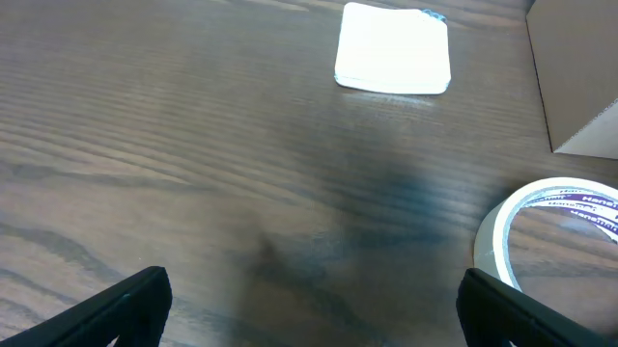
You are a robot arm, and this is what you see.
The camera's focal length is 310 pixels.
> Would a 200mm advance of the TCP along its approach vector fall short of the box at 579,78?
No
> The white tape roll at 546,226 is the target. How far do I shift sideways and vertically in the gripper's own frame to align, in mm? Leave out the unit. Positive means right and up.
[+134, -32]
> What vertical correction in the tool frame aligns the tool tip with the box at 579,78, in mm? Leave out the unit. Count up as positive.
+43
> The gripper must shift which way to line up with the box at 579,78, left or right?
right
